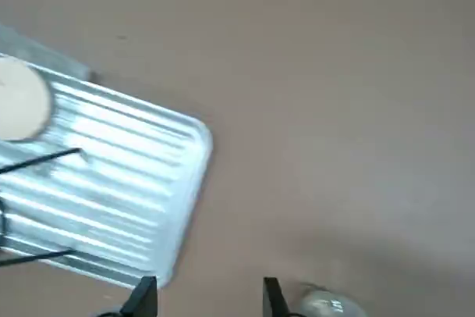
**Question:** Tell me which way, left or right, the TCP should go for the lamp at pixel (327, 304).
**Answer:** right

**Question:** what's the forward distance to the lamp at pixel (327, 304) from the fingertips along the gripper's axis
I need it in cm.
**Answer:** 17.7

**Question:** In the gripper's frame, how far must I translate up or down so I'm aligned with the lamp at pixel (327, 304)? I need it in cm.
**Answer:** down: 10.1

